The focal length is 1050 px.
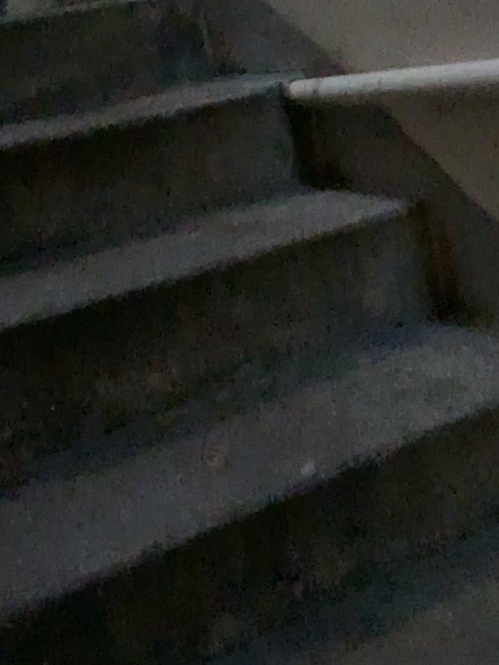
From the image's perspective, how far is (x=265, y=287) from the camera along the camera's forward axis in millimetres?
1489

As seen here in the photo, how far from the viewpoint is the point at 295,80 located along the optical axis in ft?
5.63

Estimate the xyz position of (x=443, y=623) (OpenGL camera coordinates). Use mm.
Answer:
(218, -327, -1164)

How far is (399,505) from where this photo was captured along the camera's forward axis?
1.26 meters

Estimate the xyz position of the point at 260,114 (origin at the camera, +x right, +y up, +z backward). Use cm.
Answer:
(2, 37, -179)

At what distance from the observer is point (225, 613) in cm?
117

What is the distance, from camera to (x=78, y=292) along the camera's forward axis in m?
1.39

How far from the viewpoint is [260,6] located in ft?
6.17

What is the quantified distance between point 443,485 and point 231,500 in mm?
285

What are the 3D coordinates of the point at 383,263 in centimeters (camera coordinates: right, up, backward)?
(20, 10, -158)

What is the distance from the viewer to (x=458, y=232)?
5.18ft

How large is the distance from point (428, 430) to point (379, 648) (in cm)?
27

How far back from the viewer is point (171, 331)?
143 centimetres

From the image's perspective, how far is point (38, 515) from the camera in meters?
1.20
